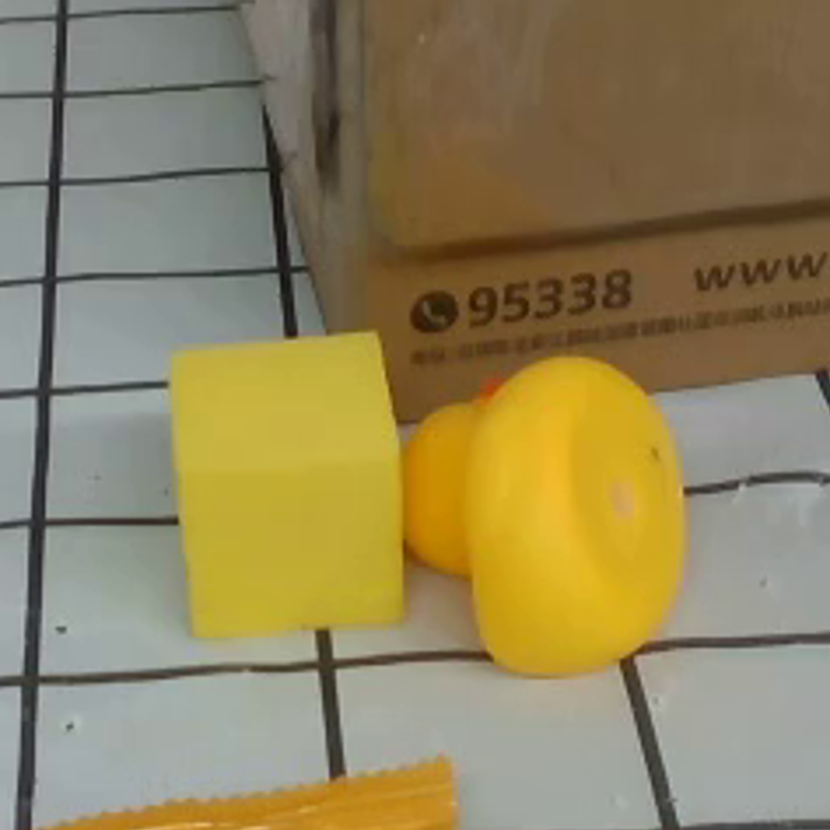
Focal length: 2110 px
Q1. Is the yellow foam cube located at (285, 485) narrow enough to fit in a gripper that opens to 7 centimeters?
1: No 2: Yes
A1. 2

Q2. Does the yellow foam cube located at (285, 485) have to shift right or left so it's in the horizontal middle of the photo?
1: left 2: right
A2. 2

